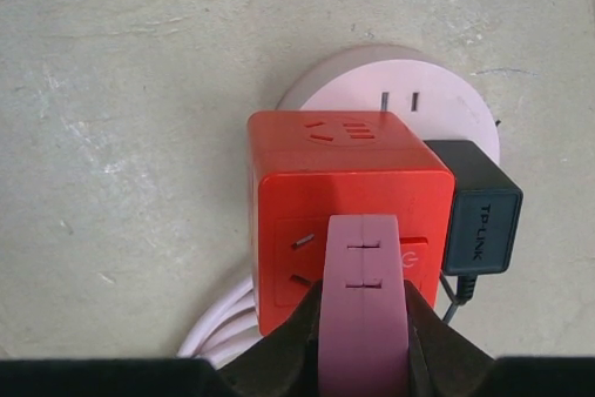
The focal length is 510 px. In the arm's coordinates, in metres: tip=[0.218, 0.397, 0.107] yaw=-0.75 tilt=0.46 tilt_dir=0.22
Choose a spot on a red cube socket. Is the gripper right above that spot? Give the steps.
Red cube socket: pixel (338, 161)
Where the gripper would land: (308, 160)
Gap right in the image ≈ -0.003 m
Gap up in the image ≈ 0.031 m
Image right, in the arm's axes = (cos(yaw), sin(yaw)) = (cos(-0.75), sin(-0.75)) = (0.732, -0.682)
Image up, in the arm's axes = (-sin(yaw), cos(yaw)) = (0.682, 0.732)
Move = gap right * image right + gap up * image up = -0.003 * (0.732, -0.682) + 0.031 * (0.682, 0.732) = (0.019, 0.025) m
New position = tip + move = (0.218, 0.397) + (0.019, 0.025) = (0.237, 0.422) m
Length of the move = sqrt(0.019^2 + 0.025^2) = 0.031 m
Lined up (within 0.02 m)? 0.031 >= 0.02, so no
